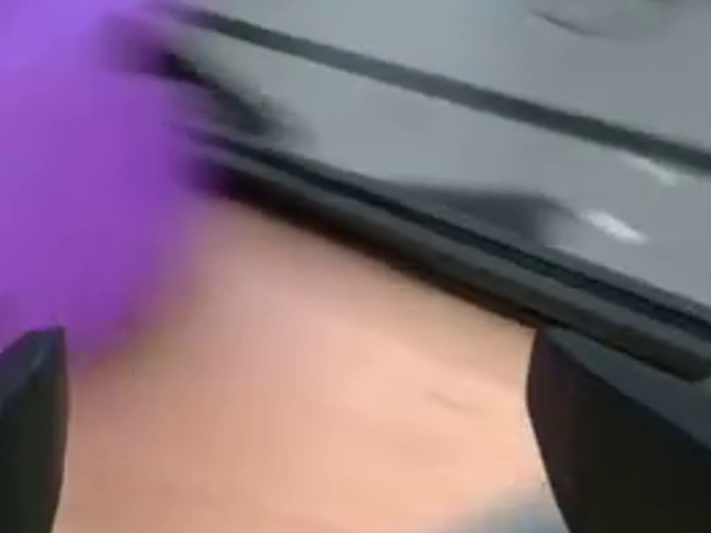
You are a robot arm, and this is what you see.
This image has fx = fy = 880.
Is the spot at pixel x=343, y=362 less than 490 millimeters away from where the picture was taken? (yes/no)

yes

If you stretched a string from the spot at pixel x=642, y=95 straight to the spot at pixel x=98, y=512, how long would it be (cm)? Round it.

Just about 161 centimeters.

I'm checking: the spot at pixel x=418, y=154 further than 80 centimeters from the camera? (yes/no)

yes

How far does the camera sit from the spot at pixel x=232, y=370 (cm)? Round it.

29 centimeters or so.

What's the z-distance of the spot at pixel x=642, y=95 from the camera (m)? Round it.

Depth: 1.69 meters.

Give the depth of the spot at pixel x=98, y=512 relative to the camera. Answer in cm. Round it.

I'd estimate 25 centimeters.

